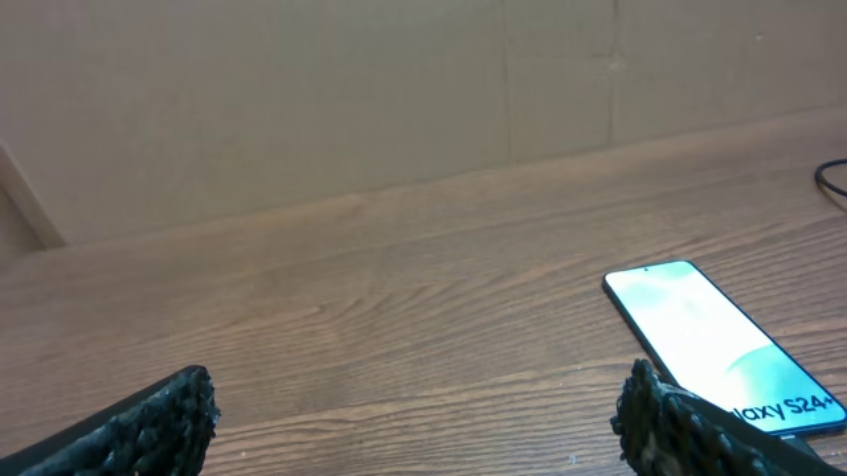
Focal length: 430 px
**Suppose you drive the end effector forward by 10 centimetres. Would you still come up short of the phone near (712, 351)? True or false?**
True.

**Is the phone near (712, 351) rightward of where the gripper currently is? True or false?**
True.

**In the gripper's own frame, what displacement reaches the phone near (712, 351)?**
19.0 centimetres right, 11.7 centimetres down and 14.9 centimetres forward.

